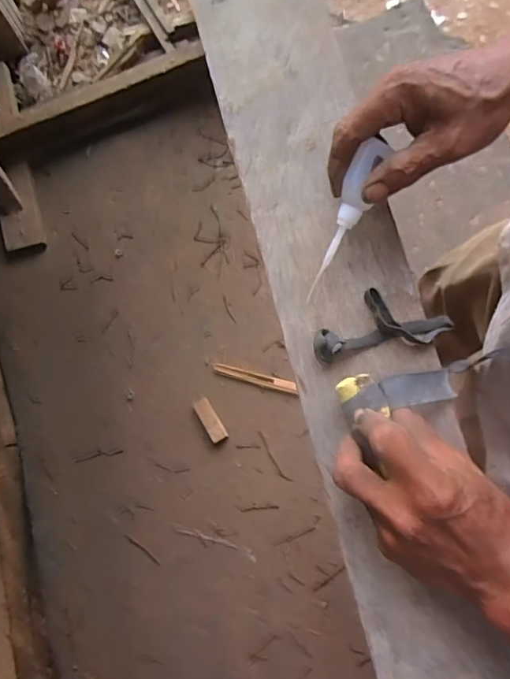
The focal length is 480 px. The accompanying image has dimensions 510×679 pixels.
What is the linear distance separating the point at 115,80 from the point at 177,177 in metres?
0.275

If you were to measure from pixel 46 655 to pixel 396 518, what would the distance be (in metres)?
1.179

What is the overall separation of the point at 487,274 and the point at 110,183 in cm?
104.1

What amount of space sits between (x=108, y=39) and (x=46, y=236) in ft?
2.018

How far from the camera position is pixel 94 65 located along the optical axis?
1367 millimetres

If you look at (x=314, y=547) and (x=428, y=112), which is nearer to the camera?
(x=428, y=112)

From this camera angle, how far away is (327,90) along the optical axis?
414 mm

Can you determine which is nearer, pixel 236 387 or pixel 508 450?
pixel 508 450

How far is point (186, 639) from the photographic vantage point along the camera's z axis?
1.102 metres

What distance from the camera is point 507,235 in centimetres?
50.3

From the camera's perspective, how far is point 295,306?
39.5 cm

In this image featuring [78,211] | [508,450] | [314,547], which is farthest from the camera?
[78,211]

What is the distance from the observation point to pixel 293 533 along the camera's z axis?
1135 millimetres

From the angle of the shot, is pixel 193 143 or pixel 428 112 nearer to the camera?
pixel 428 112

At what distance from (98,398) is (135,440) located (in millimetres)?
144

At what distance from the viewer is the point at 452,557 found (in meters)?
0.297

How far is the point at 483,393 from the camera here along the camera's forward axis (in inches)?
19.61

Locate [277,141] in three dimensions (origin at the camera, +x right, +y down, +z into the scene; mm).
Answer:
(19, -173, 415)

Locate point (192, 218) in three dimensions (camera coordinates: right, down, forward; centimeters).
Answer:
(-16.7, -32.5, 127.8)

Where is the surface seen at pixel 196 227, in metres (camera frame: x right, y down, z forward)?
(-0.157, -0.301, 1.277)

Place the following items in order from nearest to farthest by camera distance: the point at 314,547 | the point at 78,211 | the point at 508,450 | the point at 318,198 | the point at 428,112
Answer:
the point at 428,112 → the point at 318,198 → the point at 508,450 → the point at 314,547 → the point at 78,211

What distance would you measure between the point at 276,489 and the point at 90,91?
1108 mm

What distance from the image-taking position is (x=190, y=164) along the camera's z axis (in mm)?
1298
